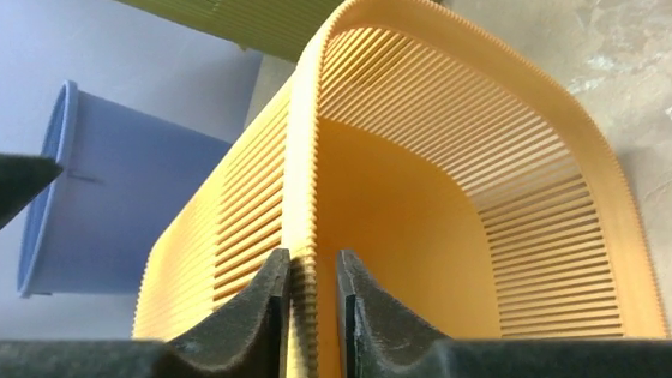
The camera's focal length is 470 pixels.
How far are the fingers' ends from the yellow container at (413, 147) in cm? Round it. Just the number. 14
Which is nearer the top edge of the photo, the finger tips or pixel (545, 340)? the finger tips
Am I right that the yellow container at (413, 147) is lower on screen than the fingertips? no
